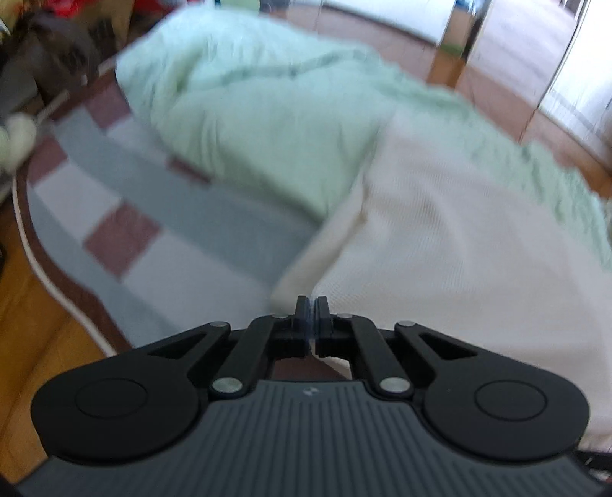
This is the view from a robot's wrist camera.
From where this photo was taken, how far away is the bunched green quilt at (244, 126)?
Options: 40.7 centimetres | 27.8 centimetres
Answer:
27.8 centimetres
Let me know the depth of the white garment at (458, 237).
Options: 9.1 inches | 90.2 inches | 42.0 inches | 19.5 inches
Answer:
9.1 inches
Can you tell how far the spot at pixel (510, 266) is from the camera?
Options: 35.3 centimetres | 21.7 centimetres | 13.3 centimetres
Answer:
21.7 centimetres
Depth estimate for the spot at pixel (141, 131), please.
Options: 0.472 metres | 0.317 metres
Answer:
0.317 metres
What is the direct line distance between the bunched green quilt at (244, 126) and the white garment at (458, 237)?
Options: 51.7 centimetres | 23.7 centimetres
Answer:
23.7 centimetres
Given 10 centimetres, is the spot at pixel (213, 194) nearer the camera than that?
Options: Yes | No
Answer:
No
